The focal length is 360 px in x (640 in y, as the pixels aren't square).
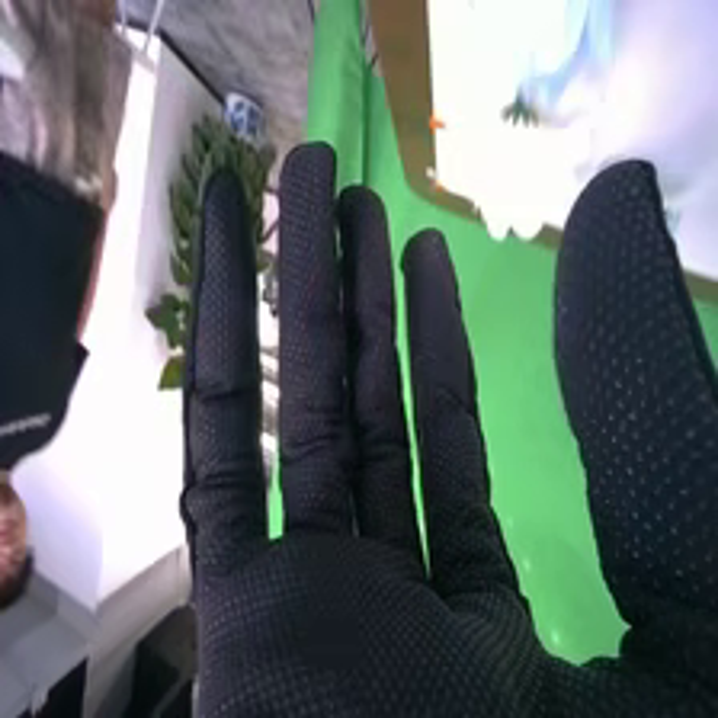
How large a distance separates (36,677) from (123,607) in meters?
0.540

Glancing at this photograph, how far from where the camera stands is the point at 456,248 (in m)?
1.218

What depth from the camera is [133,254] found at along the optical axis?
96.39 inches

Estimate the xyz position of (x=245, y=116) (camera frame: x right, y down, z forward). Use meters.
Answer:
(-0.871, -1.000, 2.676)

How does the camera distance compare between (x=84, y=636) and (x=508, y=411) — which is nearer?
(x=508, y=411)

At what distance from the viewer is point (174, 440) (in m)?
2.979

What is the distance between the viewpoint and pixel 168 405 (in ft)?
9.424

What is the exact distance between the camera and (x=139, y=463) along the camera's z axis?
2.683 meters

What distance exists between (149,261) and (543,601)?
2.653m

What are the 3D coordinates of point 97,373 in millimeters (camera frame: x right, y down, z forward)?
(-1827, 66, 2477)

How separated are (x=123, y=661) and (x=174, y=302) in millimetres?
1585

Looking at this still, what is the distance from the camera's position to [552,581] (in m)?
1.145

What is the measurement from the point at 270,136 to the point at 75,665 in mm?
2493

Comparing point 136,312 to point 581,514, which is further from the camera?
point 136,312

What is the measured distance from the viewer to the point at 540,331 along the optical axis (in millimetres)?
1167

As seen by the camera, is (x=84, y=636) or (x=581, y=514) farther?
(x=84, y=636)

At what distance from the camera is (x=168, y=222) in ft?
8.714

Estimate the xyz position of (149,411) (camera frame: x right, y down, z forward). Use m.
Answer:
(-1.609, 0.235, 2.712)

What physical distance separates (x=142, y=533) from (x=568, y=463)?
9.630 ft

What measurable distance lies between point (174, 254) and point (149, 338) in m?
0.391

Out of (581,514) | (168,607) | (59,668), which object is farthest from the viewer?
(168,607)

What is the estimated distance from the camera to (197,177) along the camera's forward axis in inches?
105.23

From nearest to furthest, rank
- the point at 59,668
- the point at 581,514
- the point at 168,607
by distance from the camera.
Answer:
the point at 581,514, the point at 59,668, the point at 168,607
